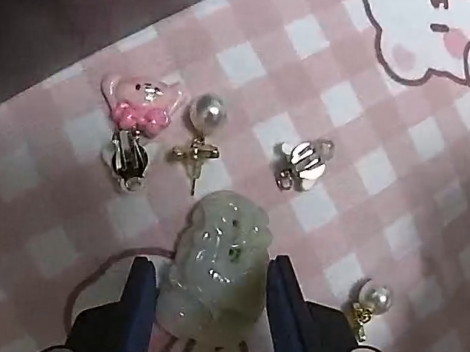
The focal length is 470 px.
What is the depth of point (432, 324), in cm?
14.2
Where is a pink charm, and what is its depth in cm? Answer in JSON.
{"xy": [142, 103], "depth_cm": 12.7}
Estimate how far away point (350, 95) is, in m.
0.143
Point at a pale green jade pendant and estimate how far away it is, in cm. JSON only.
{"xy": [215, 274], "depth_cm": 12.7}
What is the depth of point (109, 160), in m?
0.126
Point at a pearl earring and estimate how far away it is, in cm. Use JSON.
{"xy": [202, 133], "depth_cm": 13.1}
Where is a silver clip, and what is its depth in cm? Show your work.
Pixel: (306, 159)
Edge pixels: (302, 191), (306, 141)
Size in the image = √((306 - 302)² + (191 - 141)²) = 50 px
Real size ≈ 1.4 cm
Depth = focal length · real size / size in the image = 470 · 1.4 / 50 = 13.2 cm
